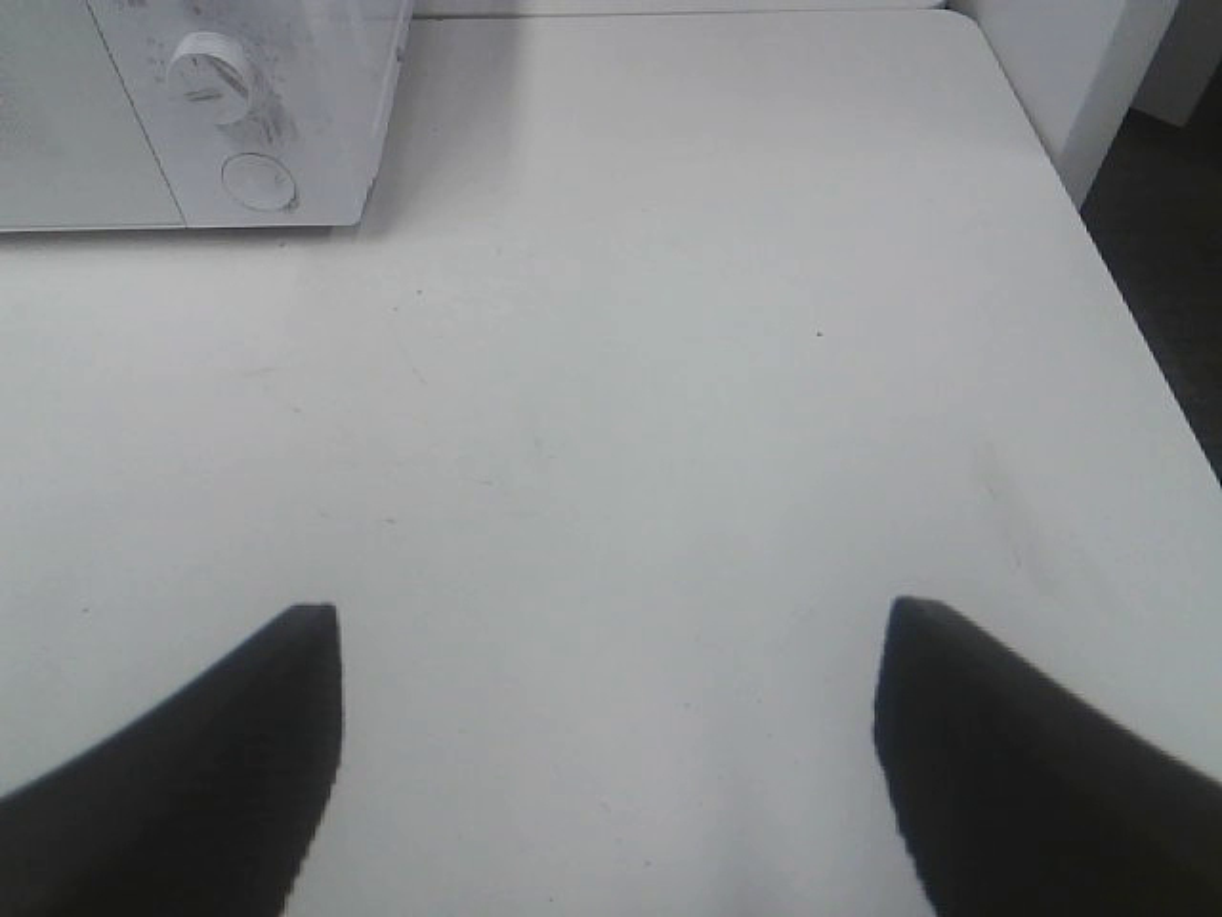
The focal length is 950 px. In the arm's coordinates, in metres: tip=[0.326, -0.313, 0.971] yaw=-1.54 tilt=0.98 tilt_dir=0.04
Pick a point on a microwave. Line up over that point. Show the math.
Microwave: pixel (191, 106)
Going straight down, the gripper lands: below the picture
Gap right in the picture ≈ -0.184 m
Gap up in the picture ≈ 0.328 m
Picture right, in the arm's axes = (cos(yaw), sin(yaw)) = (cos(-1.54), sin(-1.54)) = (0.031, -1.000)
Picture up, in the arm's axes = (-sin(yaw), cos(yaw)) = (1.000, 0.031)
Move = gap right × picture right + gap up × picture up = -0.184 × (0.031, -1.000) + 0.328 × (1.000, 0.031) = (0.322, 0.194) m
Goal = tip + move = (0.326, -0.313) + (0.322, 0.194) = (0.648, -0.119) m
Distance to move = √(0.322² + 0.194²) = 0.376 m
Lined up before moving (within 0.02 m)? 0.376 ≥ 0.02, so no
